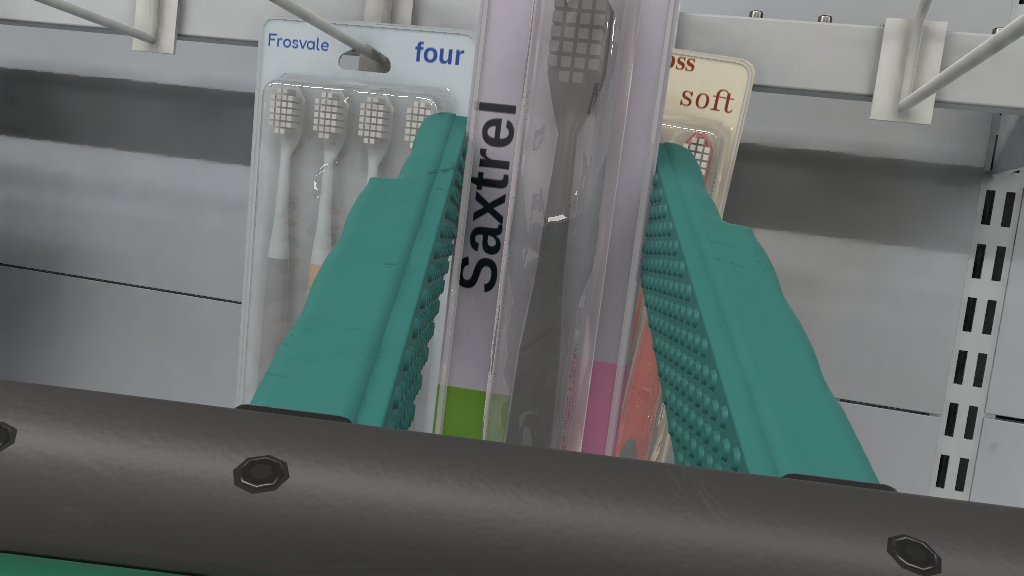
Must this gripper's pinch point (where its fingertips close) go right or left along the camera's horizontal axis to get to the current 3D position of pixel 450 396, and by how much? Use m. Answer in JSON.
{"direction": "left", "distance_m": 0.025}

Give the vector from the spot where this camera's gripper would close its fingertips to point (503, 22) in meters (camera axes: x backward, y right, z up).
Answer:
(0.020, -0.012, 0.032)

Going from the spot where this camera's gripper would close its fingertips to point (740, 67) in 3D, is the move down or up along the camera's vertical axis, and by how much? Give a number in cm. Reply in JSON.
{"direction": "up", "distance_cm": 6.2}

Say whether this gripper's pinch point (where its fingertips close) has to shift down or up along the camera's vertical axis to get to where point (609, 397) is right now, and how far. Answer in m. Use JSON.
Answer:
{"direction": "down", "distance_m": 0.054}

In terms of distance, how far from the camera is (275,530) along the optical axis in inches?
2.65

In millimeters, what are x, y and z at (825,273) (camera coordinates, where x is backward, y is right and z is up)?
(-424, 161, 7)

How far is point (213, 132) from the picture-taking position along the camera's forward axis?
19.54 inches

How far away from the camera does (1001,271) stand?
1.340ft

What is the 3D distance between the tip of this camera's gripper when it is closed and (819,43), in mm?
210

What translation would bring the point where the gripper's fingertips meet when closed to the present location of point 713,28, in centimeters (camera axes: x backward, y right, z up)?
(-16.1, 7.9, 8.7)

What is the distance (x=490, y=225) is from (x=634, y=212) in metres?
0.033

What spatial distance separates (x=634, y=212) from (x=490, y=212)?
0.033m

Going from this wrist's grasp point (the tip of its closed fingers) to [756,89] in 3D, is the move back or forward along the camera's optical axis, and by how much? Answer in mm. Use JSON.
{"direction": "forward", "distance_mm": 166}

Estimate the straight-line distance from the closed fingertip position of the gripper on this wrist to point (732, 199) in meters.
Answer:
0.250

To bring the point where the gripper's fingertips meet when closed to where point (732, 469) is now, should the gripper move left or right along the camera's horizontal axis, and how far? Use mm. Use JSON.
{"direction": "right", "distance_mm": 17}

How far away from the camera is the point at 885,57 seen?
35.0 cm

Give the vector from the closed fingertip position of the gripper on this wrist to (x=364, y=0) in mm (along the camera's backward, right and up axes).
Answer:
(-196, -82, 112)

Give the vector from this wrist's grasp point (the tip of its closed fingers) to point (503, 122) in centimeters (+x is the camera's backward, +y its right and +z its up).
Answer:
(1.7, -1.2, 0.9)

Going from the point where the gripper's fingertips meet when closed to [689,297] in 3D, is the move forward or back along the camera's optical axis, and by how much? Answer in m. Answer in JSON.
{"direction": "back", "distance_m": 0.067}

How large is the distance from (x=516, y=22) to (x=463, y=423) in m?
0.094
